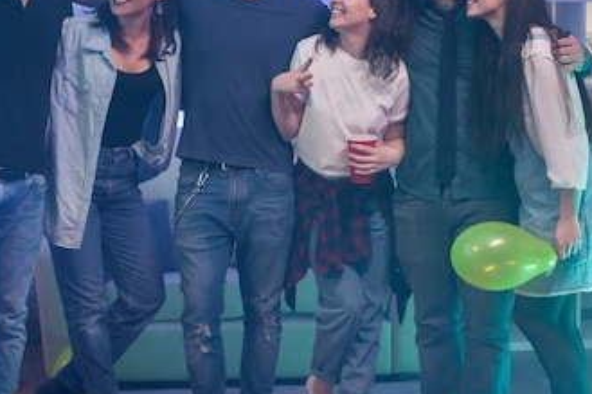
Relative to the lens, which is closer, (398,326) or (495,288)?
(495,288)

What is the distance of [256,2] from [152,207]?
1.56 meters

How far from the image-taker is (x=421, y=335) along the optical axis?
13.6 feet

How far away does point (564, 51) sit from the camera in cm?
379

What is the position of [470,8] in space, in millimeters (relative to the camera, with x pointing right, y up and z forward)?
(465, 503, 3855)

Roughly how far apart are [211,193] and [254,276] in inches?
11.1

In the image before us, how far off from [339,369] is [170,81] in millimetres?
977

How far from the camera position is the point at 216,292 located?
410 cm

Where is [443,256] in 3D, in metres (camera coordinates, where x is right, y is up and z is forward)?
(0.41, -0.16, 4.04)

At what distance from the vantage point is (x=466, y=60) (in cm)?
394

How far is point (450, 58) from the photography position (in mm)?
3942

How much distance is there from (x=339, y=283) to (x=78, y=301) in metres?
0.74

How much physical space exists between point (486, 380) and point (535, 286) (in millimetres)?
341

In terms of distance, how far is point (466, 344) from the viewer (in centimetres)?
410

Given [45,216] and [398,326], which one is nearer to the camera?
[45,216]

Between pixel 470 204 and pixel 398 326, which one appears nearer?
pixel 470 204

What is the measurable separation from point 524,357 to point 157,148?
2.09m

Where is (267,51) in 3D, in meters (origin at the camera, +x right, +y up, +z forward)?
(-0.08, 0.40, 3.98)

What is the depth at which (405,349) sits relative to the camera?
5137mm

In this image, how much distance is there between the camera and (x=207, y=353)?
13.6 ft

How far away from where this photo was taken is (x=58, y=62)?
3949 mm
